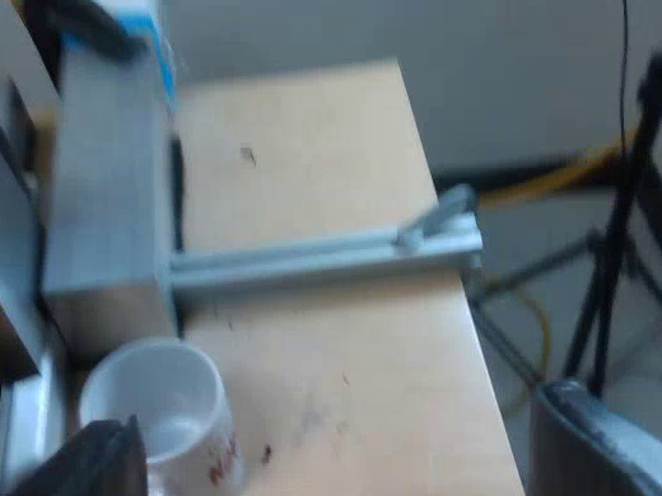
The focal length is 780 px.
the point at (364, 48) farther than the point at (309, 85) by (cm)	63
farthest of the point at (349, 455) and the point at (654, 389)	point at (654, 389)
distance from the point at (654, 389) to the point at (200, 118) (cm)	103
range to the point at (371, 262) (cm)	59
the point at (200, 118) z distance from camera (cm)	75
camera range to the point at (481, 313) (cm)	152
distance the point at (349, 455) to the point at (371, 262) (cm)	15
